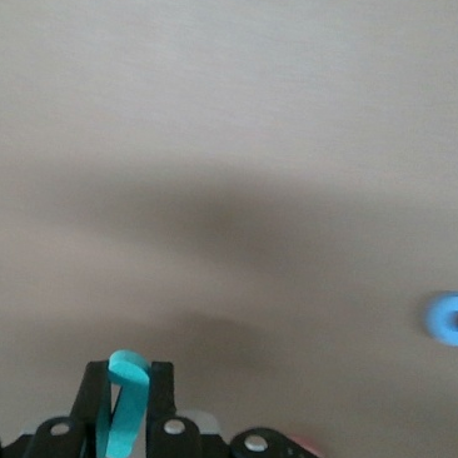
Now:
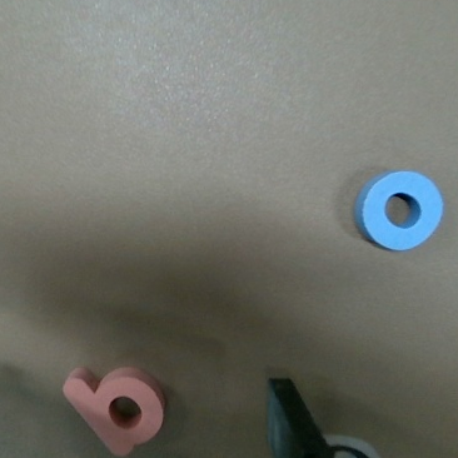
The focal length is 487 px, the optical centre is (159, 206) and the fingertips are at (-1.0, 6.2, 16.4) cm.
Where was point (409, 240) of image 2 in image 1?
out of view
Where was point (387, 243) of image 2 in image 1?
[445, 340]
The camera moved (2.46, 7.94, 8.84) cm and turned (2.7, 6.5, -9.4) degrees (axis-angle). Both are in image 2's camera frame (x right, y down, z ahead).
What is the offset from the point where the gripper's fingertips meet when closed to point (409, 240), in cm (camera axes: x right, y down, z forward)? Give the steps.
In image 1: out of view, so can't triangulate
Depth by eye ~ 15.0 cm
Right of the camera = (x - centre x) * depth / focal length = (409 - 159) * 15.0 / 487 = 7.7 cm
Down from the camera = (y - centre y) * depth / focal length = (240 - 206) * 15.0 / 487 = 1.0 cm
Offset = (right, down, depth) - fingertips = (7.7, 1.0, 15.0) - (-1.0, 6.2, 16.4) = (8.7, -5.2, -1.4) cm
Between the fingers? no
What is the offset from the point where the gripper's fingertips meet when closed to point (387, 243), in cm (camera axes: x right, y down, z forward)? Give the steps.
In image 1: (445, 340)
Lens distortion: small
Corrected for the turn = (445, 340) rotated by (-2.7, -6.5, 9.4) degrees = (353, 396)
Disparity in y = 396 - 243 = 153 px
Pixels from centre = 396 - 206 = 190 px
Depth = (focal length * move down - pixels from centre * move ahead) / disparity = (487 * 7.94 - 190 * 8.84) / 153 = (3866.78 - 1679.6) / 153 = 2187.18 / 153 = 14.3 cm
Right of the camera = (x - centre x) * depth / focal length = (387 - 159) * 14.3 / 487 = 6.7 cm
Down from the camera = (y - centre y) * depth / focal length = (243 - 206) * 14.3 / 487 = 1.1 cm
Offset = (right, down, depth) - fingertips = (6.7, 1.1, 14.3) - (-1.0, 6.2, 16.4) = (7.7, -5.1, -2.1) cm
Between the fingers? no
